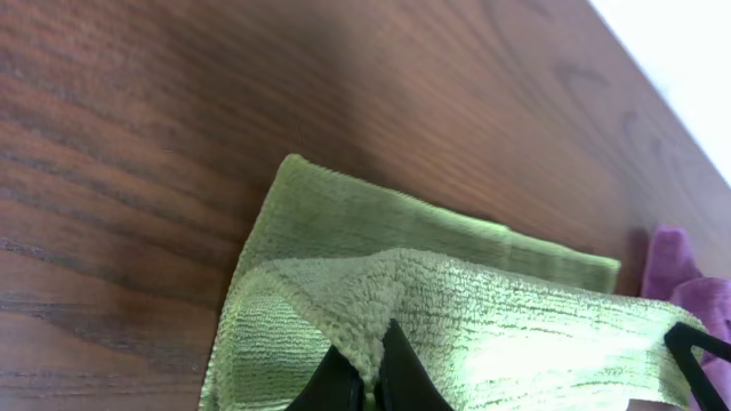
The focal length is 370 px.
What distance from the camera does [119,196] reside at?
0.12 metres

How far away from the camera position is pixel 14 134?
4.11 inches

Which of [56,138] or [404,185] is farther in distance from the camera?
[404,185]

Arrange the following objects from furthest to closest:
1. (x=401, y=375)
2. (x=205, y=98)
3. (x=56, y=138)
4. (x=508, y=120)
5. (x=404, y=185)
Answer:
(x=508, y=120), (x=404, y=185), (x=205, y=98), (x=56, y=138), (x=401, y=375)

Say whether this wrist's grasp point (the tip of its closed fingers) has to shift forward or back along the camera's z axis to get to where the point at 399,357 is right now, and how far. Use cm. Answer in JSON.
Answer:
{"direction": "back", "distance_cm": 2.5}

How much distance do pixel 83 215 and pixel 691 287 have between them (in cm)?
48.3

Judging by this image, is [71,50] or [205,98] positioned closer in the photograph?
[71,50]

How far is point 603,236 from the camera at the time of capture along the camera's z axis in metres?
0.34

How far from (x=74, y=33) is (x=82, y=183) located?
0.05m

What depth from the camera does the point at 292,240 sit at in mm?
151

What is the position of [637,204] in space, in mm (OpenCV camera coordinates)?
(294, -2, 400)

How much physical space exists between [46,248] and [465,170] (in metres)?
0.20

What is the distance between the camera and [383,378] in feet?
0.21

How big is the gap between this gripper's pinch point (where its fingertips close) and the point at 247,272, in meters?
0.06

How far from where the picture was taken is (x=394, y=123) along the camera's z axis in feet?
0.63

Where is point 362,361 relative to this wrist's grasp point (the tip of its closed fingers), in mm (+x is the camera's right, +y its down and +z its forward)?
(0, -4, -24)

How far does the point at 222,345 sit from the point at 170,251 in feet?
0.12

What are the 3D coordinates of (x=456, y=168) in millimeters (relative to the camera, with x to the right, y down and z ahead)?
(52, -23, 220)

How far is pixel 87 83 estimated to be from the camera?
115mm

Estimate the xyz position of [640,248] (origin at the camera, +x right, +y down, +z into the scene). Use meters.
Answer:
(0.293, 0.045, 0.395)

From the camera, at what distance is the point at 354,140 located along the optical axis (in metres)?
0.18

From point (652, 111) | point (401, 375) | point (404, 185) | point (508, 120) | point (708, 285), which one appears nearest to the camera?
point (401, 375)

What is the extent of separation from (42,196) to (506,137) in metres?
0.24

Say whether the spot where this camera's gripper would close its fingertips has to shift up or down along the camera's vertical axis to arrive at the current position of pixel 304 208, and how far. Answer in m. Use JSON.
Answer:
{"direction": "up", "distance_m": 0.033}

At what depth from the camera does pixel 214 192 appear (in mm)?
136

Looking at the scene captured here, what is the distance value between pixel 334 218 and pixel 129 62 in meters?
0.09

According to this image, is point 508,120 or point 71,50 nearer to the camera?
point 71,50
